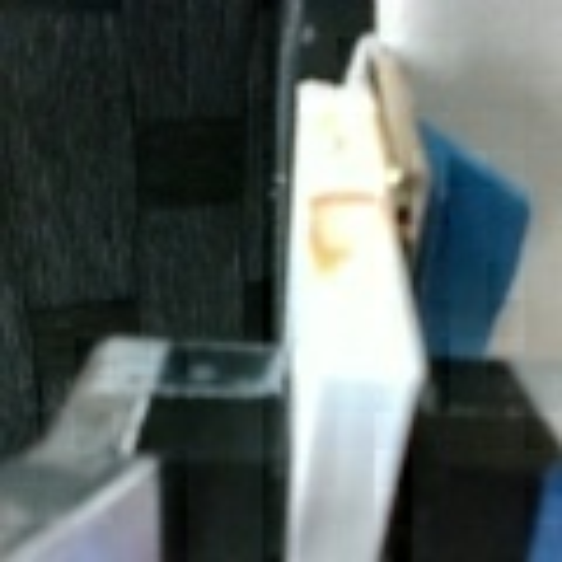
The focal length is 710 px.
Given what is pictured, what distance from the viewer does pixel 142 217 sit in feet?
0.766

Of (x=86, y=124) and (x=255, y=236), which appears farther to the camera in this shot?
(x=255, y=236)

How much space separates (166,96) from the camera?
0.715ft

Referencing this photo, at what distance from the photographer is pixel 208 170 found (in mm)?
232

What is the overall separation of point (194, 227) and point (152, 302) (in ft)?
0.104

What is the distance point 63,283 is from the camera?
23.7 cm

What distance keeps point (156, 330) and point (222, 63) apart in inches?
3.76

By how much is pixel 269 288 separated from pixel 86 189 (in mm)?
73

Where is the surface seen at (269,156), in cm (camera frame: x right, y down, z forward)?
(-1.2, -4.9, 23.6)

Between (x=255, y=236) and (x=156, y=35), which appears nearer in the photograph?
(x=156, y=35)

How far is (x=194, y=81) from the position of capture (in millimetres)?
218

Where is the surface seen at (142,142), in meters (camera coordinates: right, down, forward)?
(-0.050, -0.050, 0.222)

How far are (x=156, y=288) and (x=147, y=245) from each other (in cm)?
1.7

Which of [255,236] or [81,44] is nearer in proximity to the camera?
[81,44]

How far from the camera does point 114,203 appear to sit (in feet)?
0.751

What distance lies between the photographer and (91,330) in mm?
248

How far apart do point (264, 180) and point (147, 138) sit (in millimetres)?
41

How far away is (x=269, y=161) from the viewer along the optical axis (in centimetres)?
23.6

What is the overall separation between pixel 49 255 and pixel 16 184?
0.024 metres

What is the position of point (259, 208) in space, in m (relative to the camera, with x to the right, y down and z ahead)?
(-0.015, -0.033, 0.244)

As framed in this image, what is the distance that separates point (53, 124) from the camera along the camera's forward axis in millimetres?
215
